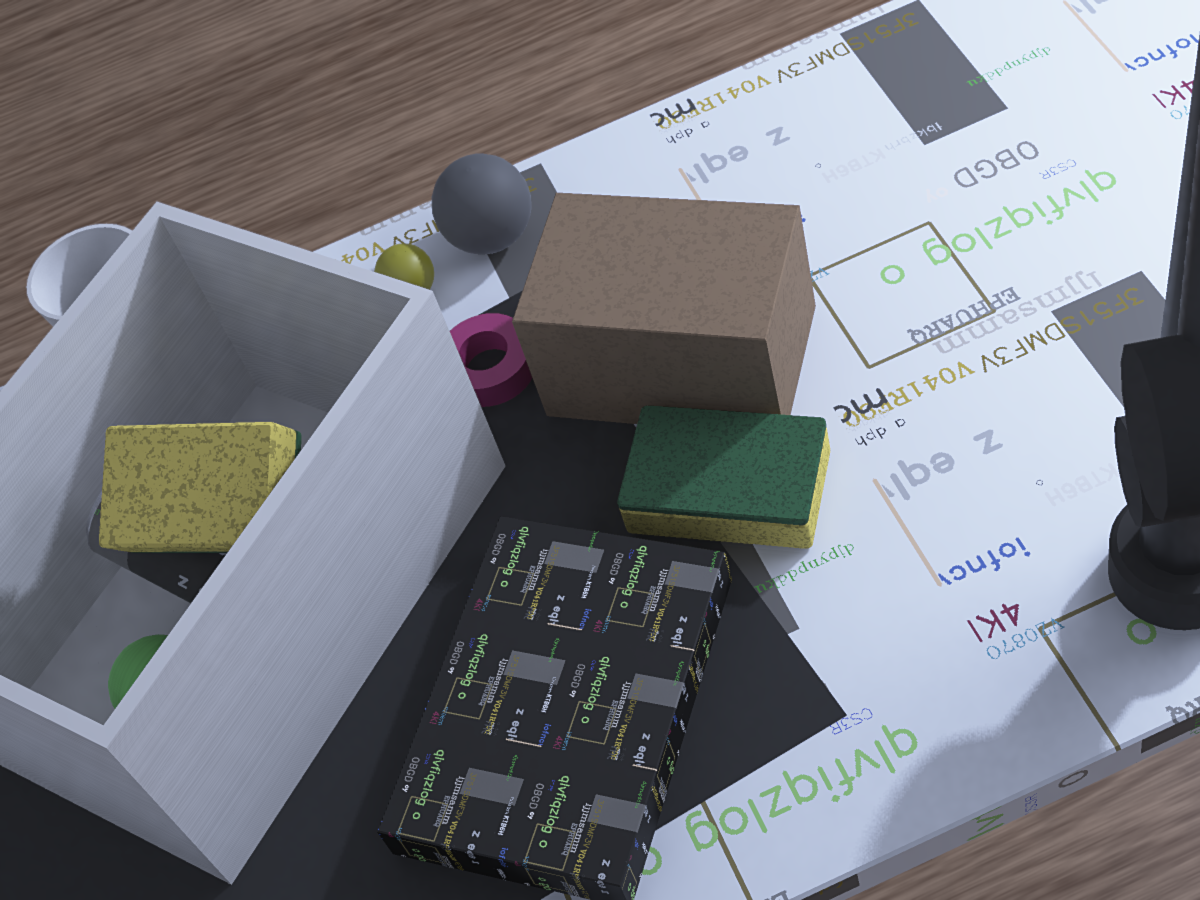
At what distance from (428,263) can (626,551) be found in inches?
10.92

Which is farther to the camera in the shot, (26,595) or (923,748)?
(26,595)

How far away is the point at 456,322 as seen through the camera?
1230mm

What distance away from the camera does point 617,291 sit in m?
1.090

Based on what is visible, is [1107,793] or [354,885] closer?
[354,885]

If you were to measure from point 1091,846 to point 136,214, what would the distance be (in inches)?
55.03

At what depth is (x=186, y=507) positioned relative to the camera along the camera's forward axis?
1.011 m

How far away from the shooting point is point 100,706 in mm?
1106

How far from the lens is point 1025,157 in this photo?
3.989 ft

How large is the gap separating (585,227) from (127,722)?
41.2 cm

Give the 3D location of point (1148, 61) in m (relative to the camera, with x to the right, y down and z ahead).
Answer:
(0.366, -0.260, 1.243)

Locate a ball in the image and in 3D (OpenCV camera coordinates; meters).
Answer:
(406, 265), at (-0.127, -0.121, 1.218)

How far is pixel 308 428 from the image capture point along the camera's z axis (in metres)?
1.198

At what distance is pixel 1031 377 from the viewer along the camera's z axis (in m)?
1.115

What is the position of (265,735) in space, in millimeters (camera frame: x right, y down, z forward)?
(-181, 155, 1008)

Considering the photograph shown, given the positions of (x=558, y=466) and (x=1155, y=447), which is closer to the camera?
(x=1155, y=447)

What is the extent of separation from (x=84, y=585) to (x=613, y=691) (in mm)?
350

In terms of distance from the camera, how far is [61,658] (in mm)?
1132
